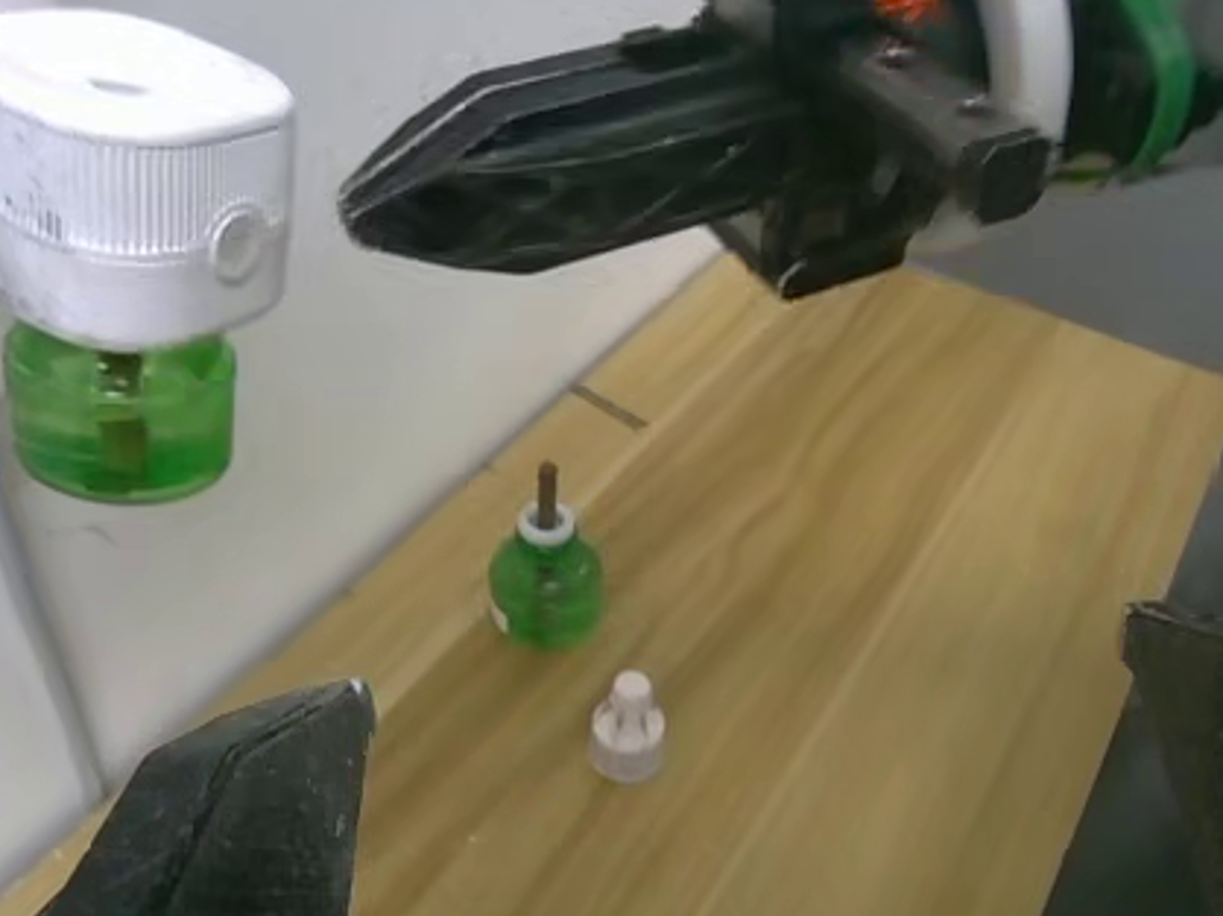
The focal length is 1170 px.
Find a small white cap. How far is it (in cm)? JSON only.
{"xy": [627, 730], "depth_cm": 38.6}
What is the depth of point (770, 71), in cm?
20.1
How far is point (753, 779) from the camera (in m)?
0.392
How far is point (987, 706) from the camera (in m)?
0.421
